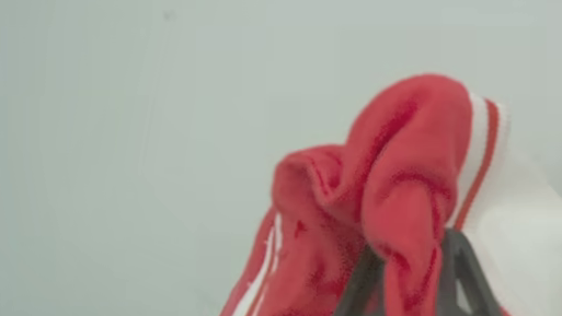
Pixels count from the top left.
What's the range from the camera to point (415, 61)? 0.368m
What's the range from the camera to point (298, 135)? 0.412m
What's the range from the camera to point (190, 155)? 0.445m
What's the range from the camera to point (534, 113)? 0.354m
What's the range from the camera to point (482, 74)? 0.357m
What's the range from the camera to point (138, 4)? 0.416m
